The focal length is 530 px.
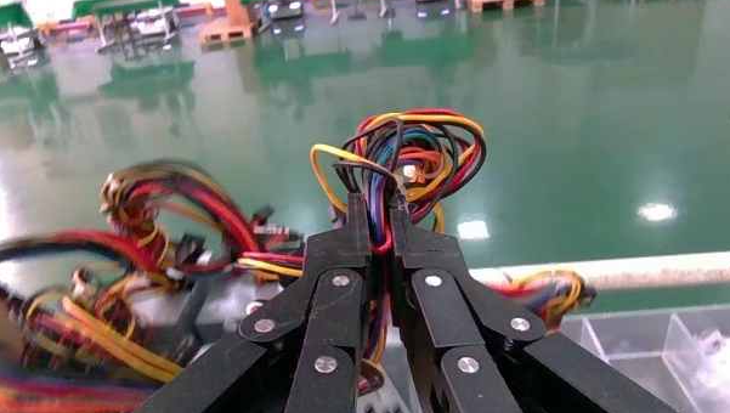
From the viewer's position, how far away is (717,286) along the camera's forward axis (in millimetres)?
532

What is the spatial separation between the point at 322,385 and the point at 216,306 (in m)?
0.329

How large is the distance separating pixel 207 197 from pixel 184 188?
18 millimetres

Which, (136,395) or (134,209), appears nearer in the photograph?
(136,395)

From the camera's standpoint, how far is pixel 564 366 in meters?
0.092

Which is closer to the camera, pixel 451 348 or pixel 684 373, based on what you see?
pixel 451 348

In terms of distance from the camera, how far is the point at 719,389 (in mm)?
434

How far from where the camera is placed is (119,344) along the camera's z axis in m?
0.276

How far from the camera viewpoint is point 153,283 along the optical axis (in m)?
0.393

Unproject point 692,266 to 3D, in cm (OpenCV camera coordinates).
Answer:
(30.4, 5.6, 50.3)

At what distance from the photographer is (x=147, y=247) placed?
1.312ft

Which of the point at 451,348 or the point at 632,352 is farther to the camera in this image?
the point at 632,352

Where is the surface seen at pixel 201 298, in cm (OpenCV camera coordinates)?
(-12.6, 7.1, 40.1)

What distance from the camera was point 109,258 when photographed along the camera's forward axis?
37.4cm

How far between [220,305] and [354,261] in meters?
0.295

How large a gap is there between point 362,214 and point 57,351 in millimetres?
225

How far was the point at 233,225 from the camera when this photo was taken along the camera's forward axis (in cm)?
37.9
